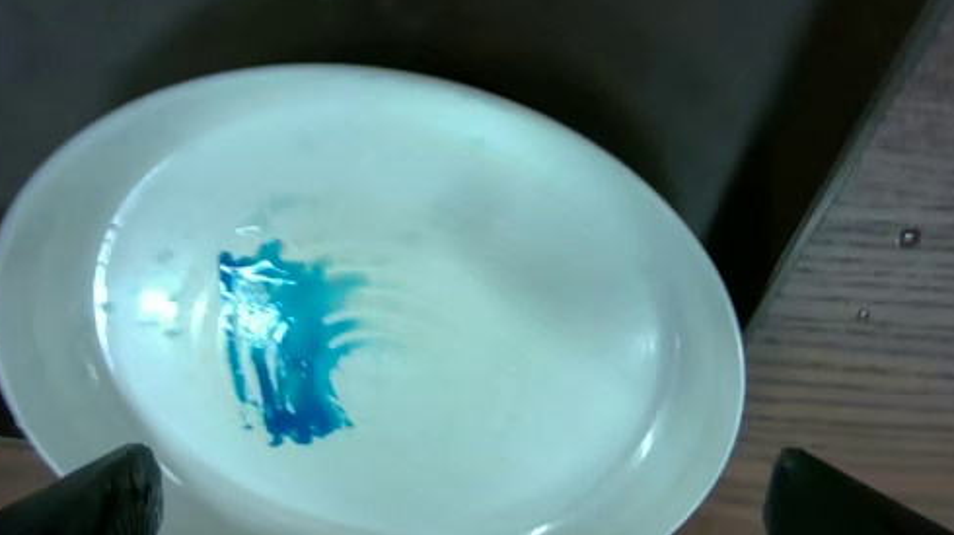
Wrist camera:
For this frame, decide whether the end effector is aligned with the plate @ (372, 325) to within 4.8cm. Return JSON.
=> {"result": true}
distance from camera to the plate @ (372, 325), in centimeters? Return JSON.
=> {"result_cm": 16.4}
